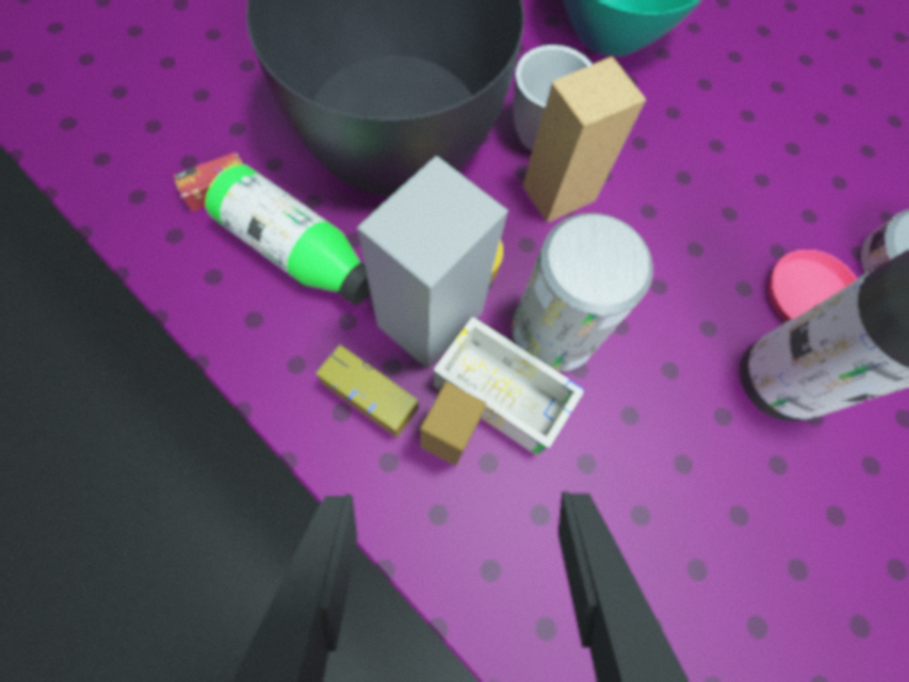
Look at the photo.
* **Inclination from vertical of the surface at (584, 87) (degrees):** 90°
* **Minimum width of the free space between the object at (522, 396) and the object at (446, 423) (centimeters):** 0.7 cm
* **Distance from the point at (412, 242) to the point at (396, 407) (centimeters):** 13.1 cm
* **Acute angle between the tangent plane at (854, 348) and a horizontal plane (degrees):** 90°
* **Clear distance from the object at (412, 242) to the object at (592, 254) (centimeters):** 2.5 cm
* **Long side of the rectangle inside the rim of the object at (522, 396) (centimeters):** 8.4 cm
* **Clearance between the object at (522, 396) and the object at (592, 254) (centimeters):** 0.8 cm
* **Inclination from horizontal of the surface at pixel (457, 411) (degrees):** 0°
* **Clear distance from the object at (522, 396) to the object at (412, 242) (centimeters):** 0.5 cm
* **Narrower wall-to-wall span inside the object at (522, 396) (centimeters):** 3.9 cm
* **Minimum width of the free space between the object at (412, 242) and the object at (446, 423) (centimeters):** 3.1 cm
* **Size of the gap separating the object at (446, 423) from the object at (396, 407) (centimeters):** 1.5 cm
